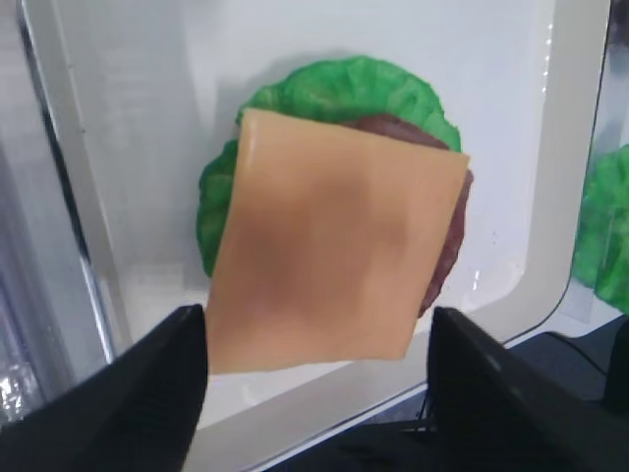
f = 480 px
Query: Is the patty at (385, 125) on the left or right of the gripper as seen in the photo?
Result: right
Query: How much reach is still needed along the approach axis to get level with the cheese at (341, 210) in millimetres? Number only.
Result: 38
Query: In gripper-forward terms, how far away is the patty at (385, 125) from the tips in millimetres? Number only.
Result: 56
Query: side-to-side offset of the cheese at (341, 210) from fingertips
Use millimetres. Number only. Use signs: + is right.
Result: 7
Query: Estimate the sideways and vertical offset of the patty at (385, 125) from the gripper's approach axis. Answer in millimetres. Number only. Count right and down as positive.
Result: 23, -40
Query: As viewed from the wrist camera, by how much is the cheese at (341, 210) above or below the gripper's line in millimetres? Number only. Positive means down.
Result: -17
